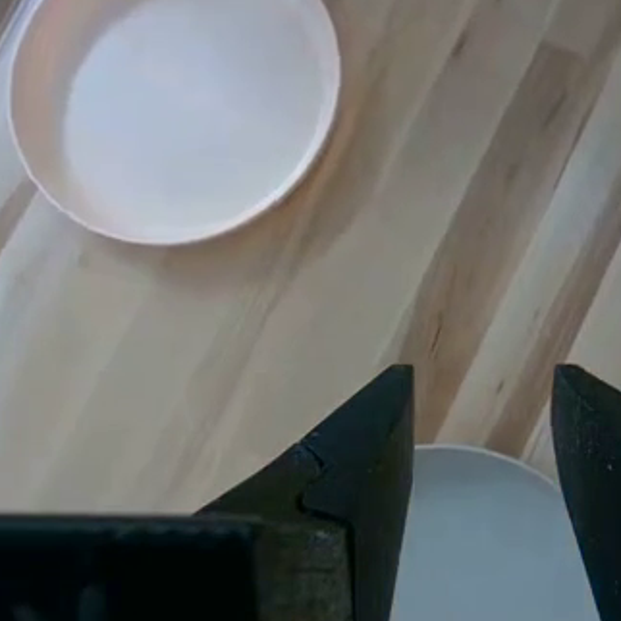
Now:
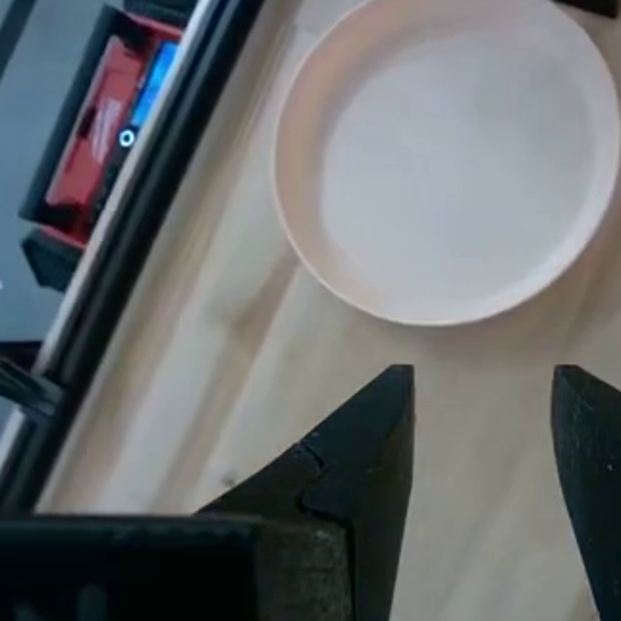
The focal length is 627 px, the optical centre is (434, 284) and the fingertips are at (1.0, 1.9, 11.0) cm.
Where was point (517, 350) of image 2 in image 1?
[244, 267]
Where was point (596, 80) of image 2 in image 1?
[323, 31]
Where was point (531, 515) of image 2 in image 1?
[249, 422]
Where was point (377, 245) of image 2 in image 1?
[116, 173]
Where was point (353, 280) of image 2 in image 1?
[89, 203]
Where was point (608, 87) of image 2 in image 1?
[333, 45]
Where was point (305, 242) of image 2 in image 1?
[41, 168]
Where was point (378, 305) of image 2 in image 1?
[110, 226]
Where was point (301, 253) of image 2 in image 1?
[35, 178]
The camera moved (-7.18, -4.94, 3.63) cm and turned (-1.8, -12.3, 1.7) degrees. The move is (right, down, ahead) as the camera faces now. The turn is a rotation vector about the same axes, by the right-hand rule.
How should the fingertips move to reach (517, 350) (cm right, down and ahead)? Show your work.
Same point in image 1: (244, 267)
Lens distortion: small
Without the rotation = (244, 267) rotated by (1.8, 12.3, -1.7) degrees = (383, 252)
Parallax in x = 383 - 517 = -134 px
Pixels from centre = 383 - 434 = -51 px
Depth = (focal length × move right - pixels from centre × move ahead) / parallax = (627 × (-7.18) - (-51) × 3.63) / (-134) = (-4501.86 - (-185.13)) / (-134) = -4316.73 / (-134) = 32.2 cm
Right of the camera = (x - centre x) × depth / focal length = (517 - 434) × 32.2 / 627 = 4.3 cm
Down from the camera = (y - centre y) × depth / focal length = (350 - 284) × 32.2 / 627 = 3.4 cm
From the fingertips = (right, down, depth) - fingertips = (4.3, 3.4, 32.2) - (1.0, 1.9, 11.0) = (3.3, 1.5, 21.2) cm
Would the fingertips close on that exact spot? no
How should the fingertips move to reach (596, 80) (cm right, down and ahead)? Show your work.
Same point in image 1: (323, 31)
Lens distortion: small
Without the rotation = (323, 31) rotated by (1.8, 12.3, -1.7) degrees = (450, 13)
Parallax in x = 450 - 596 = -146 px
Pixels from centre = 450 - 434 = 16 px
Depth = (focal length × move right - pixels from centre × move ahead) / parallax = (627 × (-7.18) - 16 × 3.63) / (-146) = (-4501.86 - 58.08) / (-146) = -4559.94 / (-146) = 31.2 cm
Right of the camera ≈ 8.2 cm
Down from the camera ≈ -10.3 cm
From the fingertips = (right, down, depth) - fingertips = (8.2, -10.3, 31.2) - (1.0, 1.9, 11.0) = (7.2, -12.2, 20.2) cm
Would the fingertips close on that exact spot? no
